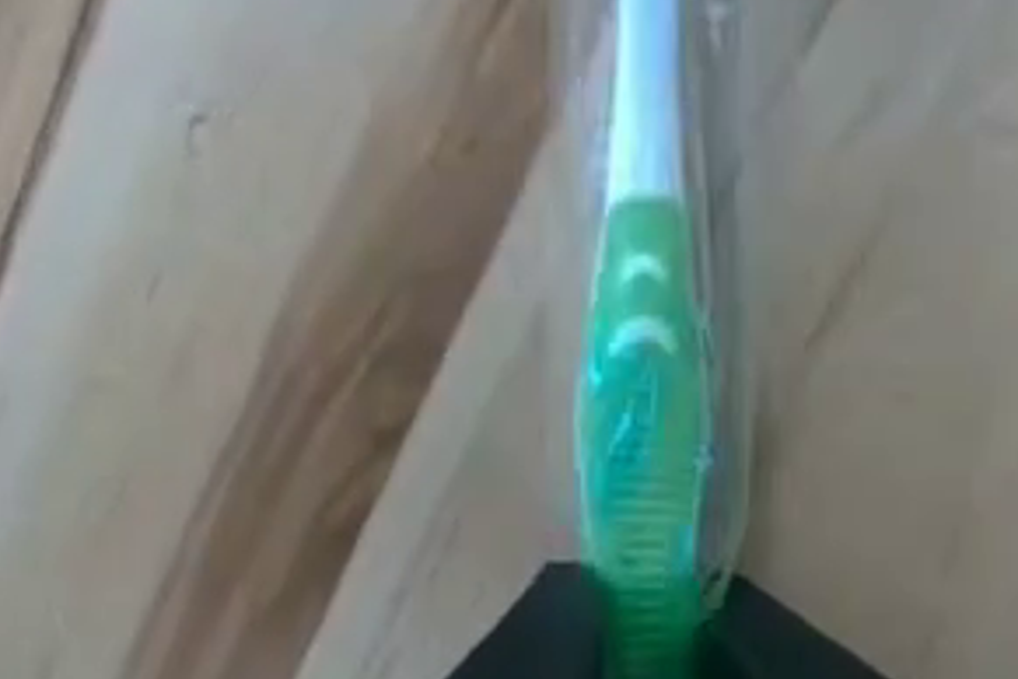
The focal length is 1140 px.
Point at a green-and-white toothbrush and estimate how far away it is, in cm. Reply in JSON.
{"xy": [645, 362], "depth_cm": 10.1}
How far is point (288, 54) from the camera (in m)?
0.11
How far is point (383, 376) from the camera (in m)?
0.11
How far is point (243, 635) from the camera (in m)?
0.12
